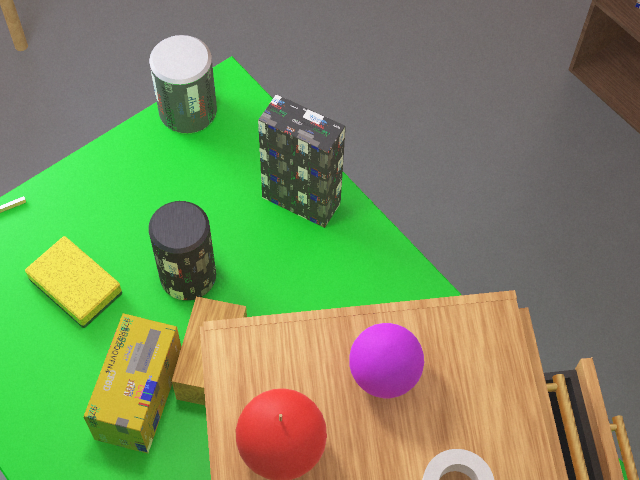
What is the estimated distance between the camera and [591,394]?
1101mm

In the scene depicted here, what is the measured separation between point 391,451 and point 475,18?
5.664ft

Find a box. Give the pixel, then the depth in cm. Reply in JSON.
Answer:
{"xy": [301, 160], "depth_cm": 124.2}

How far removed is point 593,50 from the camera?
2402mm

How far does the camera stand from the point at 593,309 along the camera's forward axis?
7.006 ft

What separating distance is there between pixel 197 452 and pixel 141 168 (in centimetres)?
37.4

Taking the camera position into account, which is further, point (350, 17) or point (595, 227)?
point (350, 17)

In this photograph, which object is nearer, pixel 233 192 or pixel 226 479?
pixel 226 479

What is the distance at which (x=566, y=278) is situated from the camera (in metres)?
2.167

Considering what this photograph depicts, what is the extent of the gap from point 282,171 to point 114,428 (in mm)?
348

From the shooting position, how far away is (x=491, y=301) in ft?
3.229

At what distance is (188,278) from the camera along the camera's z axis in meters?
1.241

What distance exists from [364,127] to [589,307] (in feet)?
1.944

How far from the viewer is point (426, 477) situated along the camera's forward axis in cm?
88.6

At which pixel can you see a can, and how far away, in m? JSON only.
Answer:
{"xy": [183, 249], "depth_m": 1.189}

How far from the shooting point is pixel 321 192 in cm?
127.7

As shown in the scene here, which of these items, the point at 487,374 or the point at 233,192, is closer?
the point at 487,374

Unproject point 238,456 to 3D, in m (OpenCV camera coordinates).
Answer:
(-0.067, 0.177, 0.911)

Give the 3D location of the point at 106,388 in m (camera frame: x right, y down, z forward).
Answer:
(-0.222, 0.155, 1.161)
